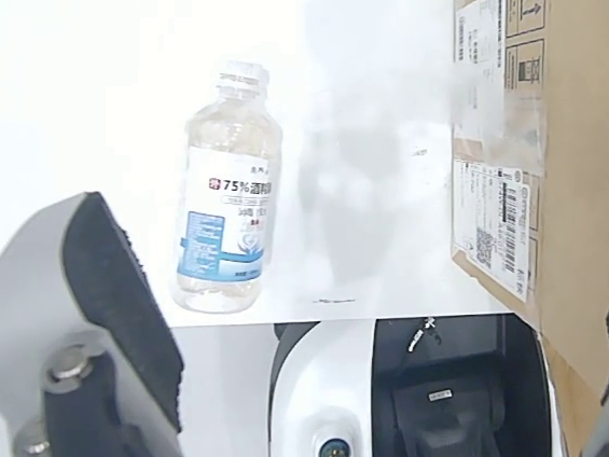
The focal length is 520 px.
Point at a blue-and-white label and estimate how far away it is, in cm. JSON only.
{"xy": [229, 189], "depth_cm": 35.2}
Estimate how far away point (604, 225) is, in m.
0.224
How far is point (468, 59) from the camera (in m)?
0.389
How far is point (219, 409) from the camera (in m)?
1.080
